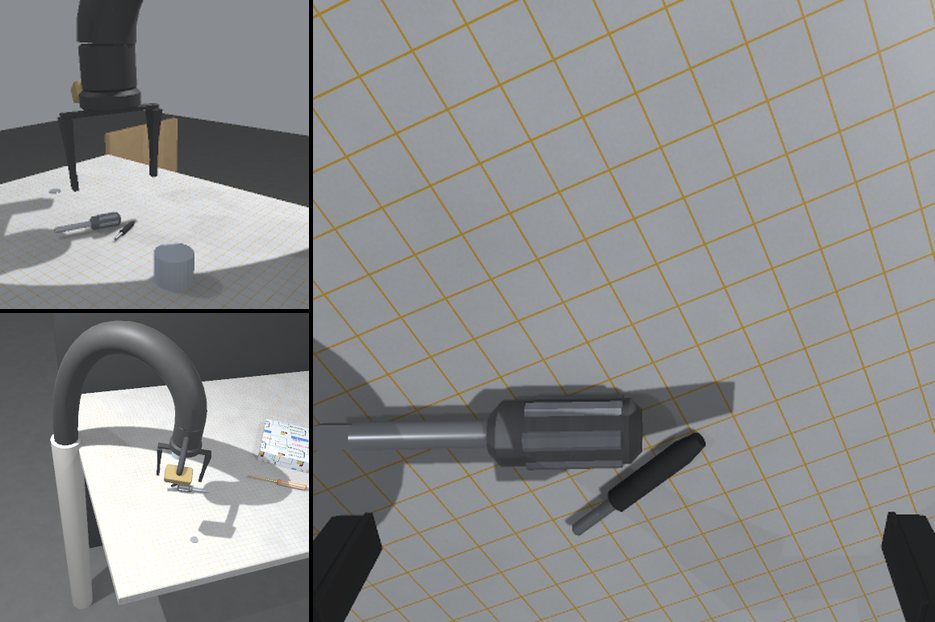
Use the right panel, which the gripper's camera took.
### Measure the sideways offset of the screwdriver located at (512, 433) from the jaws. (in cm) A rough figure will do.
left: 3

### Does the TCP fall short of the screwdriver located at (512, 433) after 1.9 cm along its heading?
Yes.

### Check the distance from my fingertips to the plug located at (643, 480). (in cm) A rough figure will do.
6

